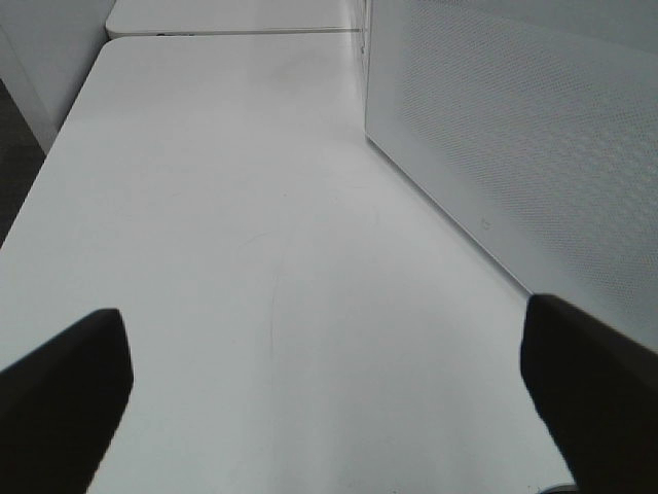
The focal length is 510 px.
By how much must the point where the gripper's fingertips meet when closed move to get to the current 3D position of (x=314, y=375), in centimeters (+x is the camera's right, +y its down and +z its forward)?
(-1.0, 8.0, 25.6)

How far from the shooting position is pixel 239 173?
0.520 metres

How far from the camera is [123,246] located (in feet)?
1.515

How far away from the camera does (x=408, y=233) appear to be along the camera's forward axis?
1.519 ft

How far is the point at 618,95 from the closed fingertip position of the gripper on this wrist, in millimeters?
236

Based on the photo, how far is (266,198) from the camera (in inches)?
19.55

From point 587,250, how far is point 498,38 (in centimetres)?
14.9

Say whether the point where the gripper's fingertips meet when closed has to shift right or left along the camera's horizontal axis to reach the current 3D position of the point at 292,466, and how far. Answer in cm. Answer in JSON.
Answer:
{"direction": "left", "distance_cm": 2.3}

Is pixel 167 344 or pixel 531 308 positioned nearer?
pixel 531 308

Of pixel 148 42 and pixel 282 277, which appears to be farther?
pixel 148 42

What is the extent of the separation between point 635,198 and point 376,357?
203mm

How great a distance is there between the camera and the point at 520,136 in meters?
0.344

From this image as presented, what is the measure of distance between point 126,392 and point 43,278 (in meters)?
0.375

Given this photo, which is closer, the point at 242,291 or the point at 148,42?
the point at 242,291

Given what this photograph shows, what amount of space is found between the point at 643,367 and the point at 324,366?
1.022 feet

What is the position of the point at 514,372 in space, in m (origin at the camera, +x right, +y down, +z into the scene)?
(0.137, 0.108, 0.375)

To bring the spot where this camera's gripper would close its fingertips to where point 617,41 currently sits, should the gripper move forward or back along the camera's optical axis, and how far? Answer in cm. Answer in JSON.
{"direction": "forward", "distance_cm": 13.7}

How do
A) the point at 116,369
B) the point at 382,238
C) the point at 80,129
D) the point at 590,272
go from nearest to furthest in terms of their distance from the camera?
1. the point at 116,369
2. the point at 590,272
3. the point at 382,238
4. the point at 80,129

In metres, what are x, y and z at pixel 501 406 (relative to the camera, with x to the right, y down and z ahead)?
(0.122, 0.127, 0.359)

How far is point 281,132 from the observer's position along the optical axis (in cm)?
56.1

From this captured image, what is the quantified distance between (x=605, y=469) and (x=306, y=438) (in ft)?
0.924

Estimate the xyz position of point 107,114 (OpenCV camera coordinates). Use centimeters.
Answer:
(-25.4, -12.7, 59.1)

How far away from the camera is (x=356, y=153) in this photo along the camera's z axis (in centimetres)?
53.5

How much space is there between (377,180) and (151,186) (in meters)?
0.227

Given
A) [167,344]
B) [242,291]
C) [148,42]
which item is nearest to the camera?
[167,344]

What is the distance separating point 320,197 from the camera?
496 mm

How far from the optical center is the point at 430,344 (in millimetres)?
391
